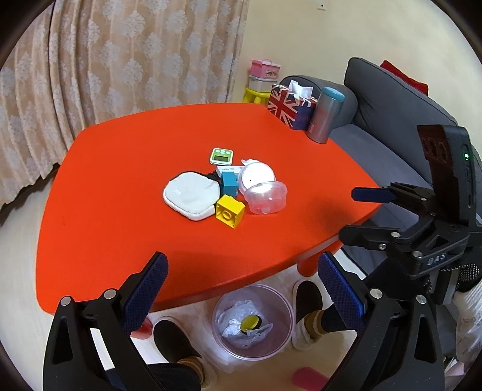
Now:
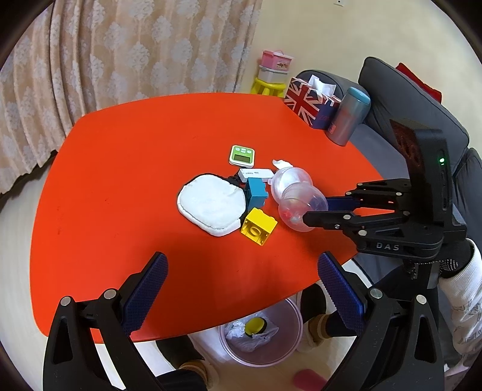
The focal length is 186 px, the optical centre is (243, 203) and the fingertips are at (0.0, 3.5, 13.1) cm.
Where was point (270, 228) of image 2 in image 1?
[238, 210]
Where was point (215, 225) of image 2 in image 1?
[192, 210]
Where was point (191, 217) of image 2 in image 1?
[173, 205]
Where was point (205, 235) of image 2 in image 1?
[184, 220]
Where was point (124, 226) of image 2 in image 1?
[120, 216]
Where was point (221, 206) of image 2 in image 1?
[198, 196]
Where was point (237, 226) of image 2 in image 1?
[212, 212]
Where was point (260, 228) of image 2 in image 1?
[230, 211]
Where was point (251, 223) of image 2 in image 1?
[222, 207]
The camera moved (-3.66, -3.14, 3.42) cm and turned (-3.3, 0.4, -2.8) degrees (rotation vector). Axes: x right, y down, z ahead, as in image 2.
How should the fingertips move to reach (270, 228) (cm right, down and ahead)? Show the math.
In image 1: (238, 210)
Lens distortion: small
Without the rotation = (238, 210) rotated by (3.3, -0.4, 2.8) degrees = (237, 199)
Disparity in x = 237 - 270 = -33 px
Pixels from centre = 237 - 243 = -6 px
Depth = (focal length × move right - pixels from centre × move ahead) / disparity = (186 × (-3.66) - (-6) × 3.42) / (-33) = (-680.76 - (-20.52)) / (-33) = -660.24 / (-33) = 20.0 cm
Right of the camera = (x - centre x) × depth / focal length = (270 - 243) × 20.0 / 186 = 2.9 cm
Down from the camera = (y - centre y) × depth / focal length = (228 - 203) × 20.0 / 186 = 2.7 cm
Offset = (right, down, depth) - fingertips = (2.9, 2.7, 20.0) - (0.0, 3.5, 13.1) = (2.9, -0.8, 6.9) cm
Would closing now pinch that exact spot? no
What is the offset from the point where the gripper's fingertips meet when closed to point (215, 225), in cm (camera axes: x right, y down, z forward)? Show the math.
In image 1: (192, 210)
Lens distortion: small
Without the rotation = (192, 210) rotated by (3.3, -0.4, 2.8) degrees = (191, 197)
Disparity in y = 197 - 225 = -28 px
Pixels from centre = 197 - 203 = -6 px
Depth = (focal length × move down - pixels from centre × move ahead) / disparity = (186 × (-3.14) - (-6) × 3.42) / (-28) = (-584.04 - (-20.52)) / (-28) = -563.52 / (-28) = 20.1 cm
Right of the camera = (x - centre x) × depth / focal length = (215 - 243) × 20.1 / 186 = -3.0 cm
Down from the camera = (y - centre y) × depth / focal length = (225 - 203) × 20.1 / 186 = 2.4 cm
Offset = (right, down, depth) - fingertips = (-3.0, 2.4, 20.1) - (0.0, 3.5, 13.1) = (-3.0, -1.1, 7.0) cm
Would closing now pinch that exact spot? no
